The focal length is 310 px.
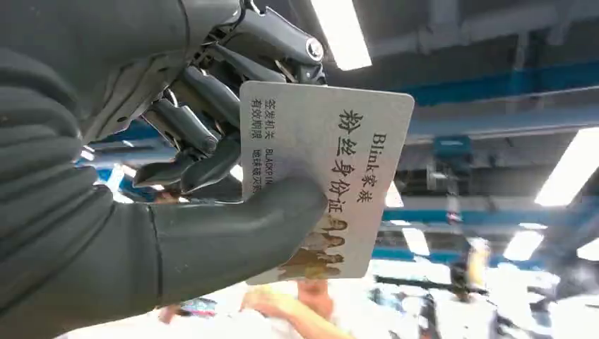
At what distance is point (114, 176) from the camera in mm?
2811
